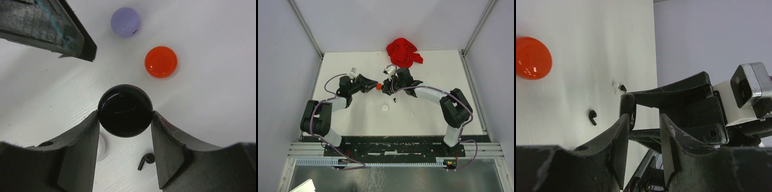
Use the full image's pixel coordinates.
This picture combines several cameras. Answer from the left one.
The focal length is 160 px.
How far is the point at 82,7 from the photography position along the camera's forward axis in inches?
11.40

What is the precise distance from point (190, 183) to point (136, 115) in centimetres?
7.3

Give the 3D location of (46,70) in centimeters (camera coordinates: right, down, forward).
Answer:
(-15.0, -4.9, 28.6)

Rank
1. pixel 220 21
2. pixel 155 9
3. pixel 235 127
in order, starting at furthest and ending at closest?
pixel 155 9 → pixel 220 21 → pixel 235 127

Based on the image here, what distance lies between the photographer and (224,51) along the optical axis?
0.770 ft

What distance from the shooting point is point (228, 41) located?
0.773ft

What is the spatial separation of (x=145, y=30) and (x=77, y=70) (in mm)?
137

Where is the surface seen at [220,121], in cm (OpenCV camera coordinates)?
(13.3, 3.6, 22.3)

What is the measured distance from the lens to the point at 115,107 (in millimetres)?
129

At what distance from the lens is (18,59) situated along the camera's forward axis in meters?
0.300

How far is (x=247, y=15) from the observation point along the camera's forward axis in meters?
0.235

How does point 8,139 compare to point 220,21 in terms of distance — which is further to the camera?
point 8,139

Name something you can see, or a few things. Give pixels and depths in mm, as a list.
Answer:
- red round case [161,62]: 230 mm
- glossy black round charging case [125,104]: 128 mm
- black earbud [146,161]: 227 mm

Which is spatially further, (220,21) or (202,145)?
(220,21)

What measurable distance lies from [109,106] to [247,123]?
0.204 m

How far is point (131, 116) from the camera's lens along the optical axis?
13.0cm

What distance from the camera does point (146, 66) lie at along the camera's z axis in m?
0.238

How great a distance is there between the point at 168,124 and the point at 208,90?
0.157 m
